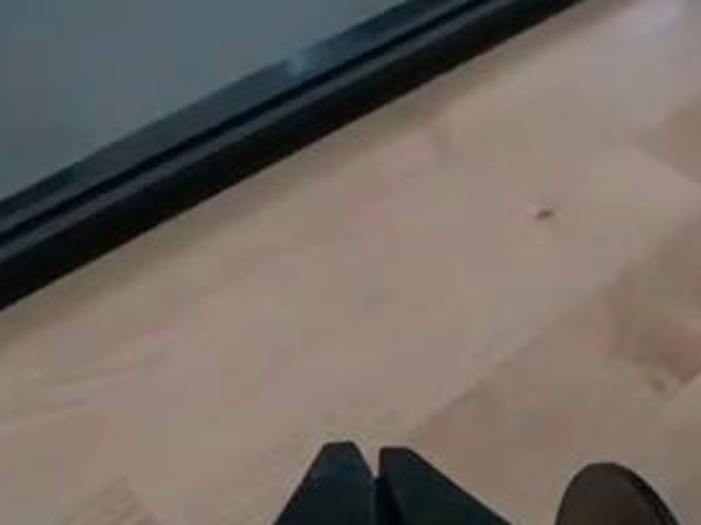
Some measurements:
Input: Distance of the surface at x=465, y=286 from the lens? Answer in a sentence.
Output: The camera is 29.0 cm from the surface at x=465, y=286.
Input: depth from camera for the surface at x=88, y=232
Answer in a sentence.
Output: I'd say 29.0 cm.
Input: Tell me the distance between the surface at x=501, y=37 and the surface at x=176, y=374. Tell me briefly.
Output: Best guess: 23.0 cm.
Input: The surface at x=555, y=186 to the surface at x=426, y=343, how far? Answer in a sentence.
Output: They're about 9.5 cm apart.
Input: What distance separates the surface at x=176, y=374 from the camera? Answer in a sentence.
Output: That's 26.1 cm.
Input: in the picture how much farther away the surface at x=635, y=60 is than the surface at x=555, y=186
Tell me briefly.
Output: By about 6.2 cm.
